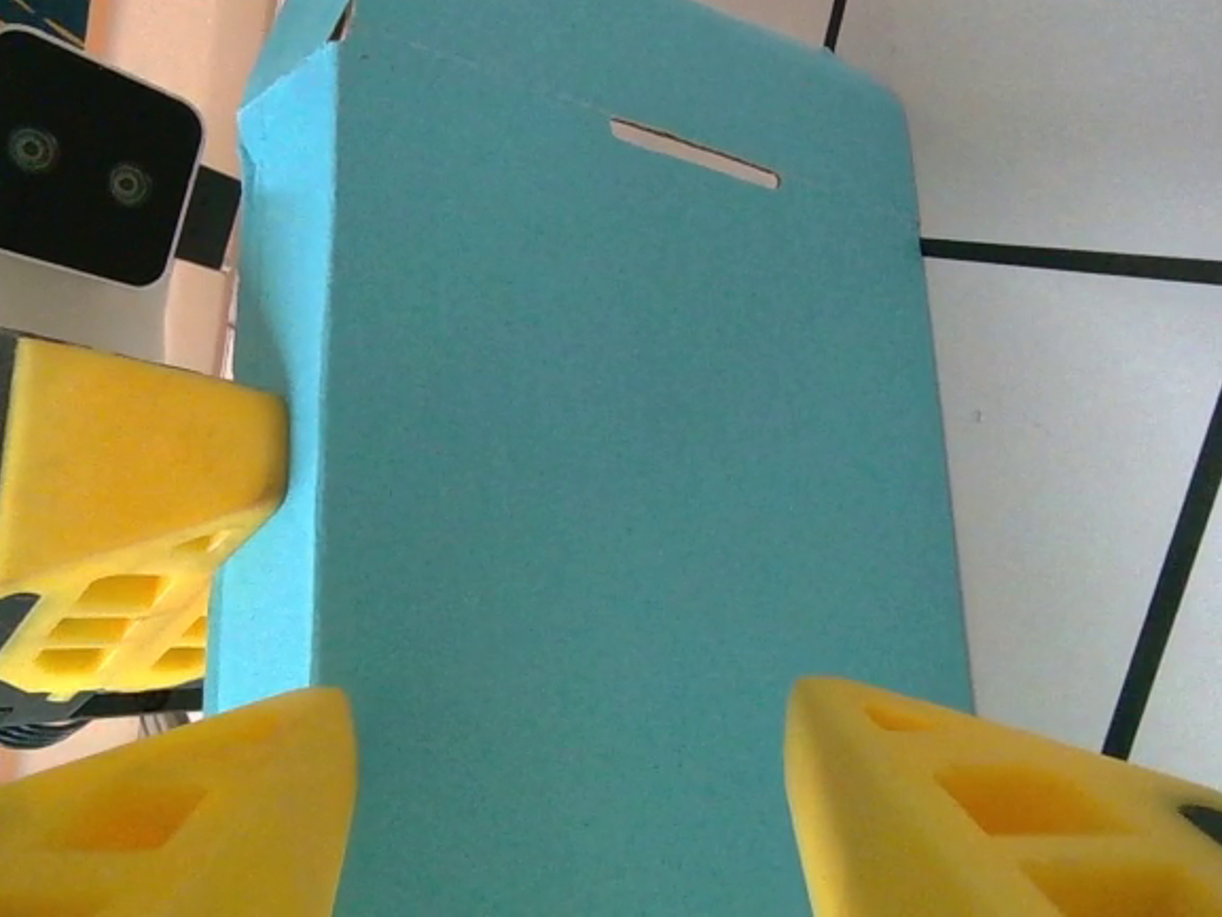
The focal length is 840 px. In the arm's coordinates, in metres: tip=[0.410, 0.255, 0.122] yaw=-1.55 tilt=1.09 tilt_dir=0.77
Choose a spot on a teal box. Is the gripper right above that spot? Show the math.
Teal box: at (600, 367)
Where the gripper would land: (1026, 676)
Gap right in the image ≈ -0.011 m
Gap up in the image ≈ 0.047 m
Image right, in the arm's axes = (cos(yaw), sin(yaw)) = (cos(-1.55), sin(-1.55)) = (0.021, -1.000)
Image up, in the arm's axes = (-sin(yaw), cos(yaw)) = (1.000, 0.021)
Move = gap right · image right + gap up · image up = -0.011 · (0.021, -1.000) + 0.047 · (1.000, 0.021) = (0.047, 0.012) m
New position = tip + move = (0.410, 0.255) + (0.047, 0.012) = (0.457, 0.267) m
Distance to move = √(0.047² + 0.012²) = 0.049 m
Lined up (within 0.02 m)? 0.049 ≥ 0.02, so no
